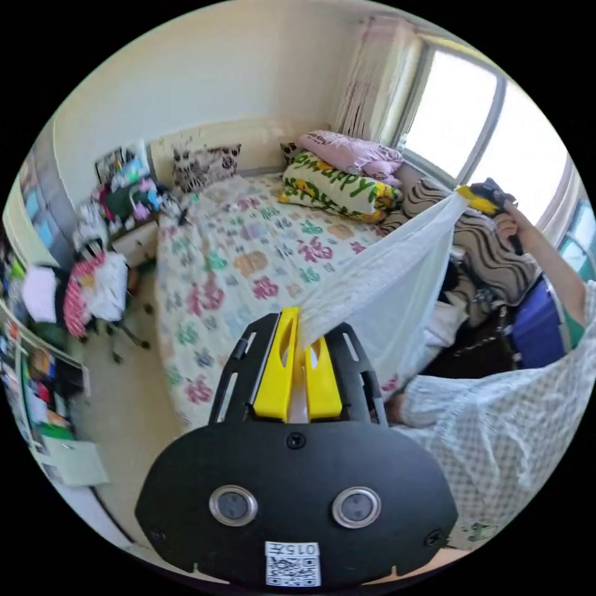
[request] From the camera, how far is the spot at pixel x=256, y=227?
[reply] about 91.5 cm
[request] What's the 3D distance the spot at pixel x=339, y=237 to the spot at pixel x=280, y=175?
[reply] about 95.6 cm
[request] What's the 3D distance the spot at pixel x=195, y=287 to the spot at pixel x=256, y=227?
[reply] about 47.6 cm
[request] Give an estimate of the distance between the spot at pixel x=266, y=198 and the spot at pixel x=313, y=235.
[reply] about 50.9 cm
